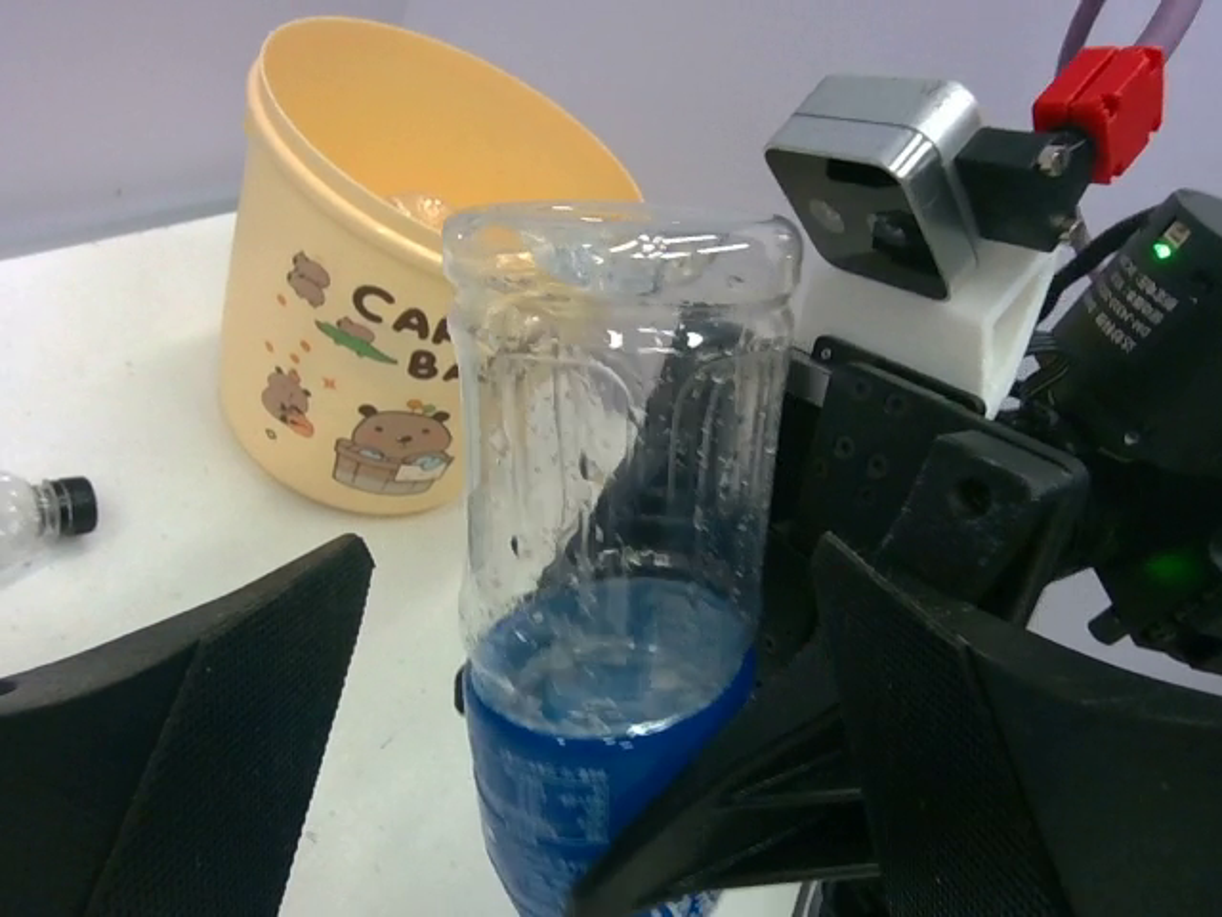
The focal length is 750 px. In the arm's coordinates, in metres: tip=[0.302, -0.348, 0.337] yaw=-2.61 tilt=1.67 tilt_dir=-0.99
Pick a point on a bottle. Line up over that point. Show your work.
Bottle: pixel (611, 438)
Where the gripper would land: (569, 603)
Gap right in the image ≈ -0.006 m, ignoring height (the point only appears right of the landing spot because of the viewpoint)
Gap up in the image ≈ 0.017 m
Image right, in the arm's axes = (cos(yaw), sin(yaw)) = (cos(-2.61), sin(-2.61)) = (-0.862, -0.507)
Image up, in the arm's axes = (-sin(yaw), cos(yaw)) = (0.507, -0.862)
Move = gap right × image right + gap up × image up = -0.006 × (-0.862, -0.507) + 0.017 × (0.507, -0.862) = (0.014, -0.012) m
Goal = tip + move = (0.302, -0.348) + (0.014, -0.012) = (0.316, -0.360) m
Distance to move = √(0.014² + (-0.012)²) = 0.018 m
Lined up before moving (within 0.02 m)? 0.018 < 0.02, so yes
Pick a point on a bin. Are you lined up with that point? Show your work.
Bin: pixel (287, 287)
Where the gripper would land: (569, 603)
Gap right in the image ≈ -0.114 m
Gap up in the image ≈ 0.262 m
Image right, in the arm's axes = (cos(yaw), sin(yaw)) = (cos(-2.61), sin(-2.61)) = (-0.862, -0.507)
Image up, in the arm's axes = (-sin(yaw), cos(yaw)) = (0.507, -0.862)
Move = gap right × image right + gap up × image up = -0.114 × (-0.862, -0.507) + 0.262 × (0.507, -0.862) = (0.231, -0.168) m
Goal = tip + move = (0.302, -0.348) + (0.231, -0.168) = (0.533, -0.516) m
Distance to move = √(0.231² + (-0.168)²) = 0.286 m
Lined up (within 0.02 m)? 0.286 ≥ 0.02, so no
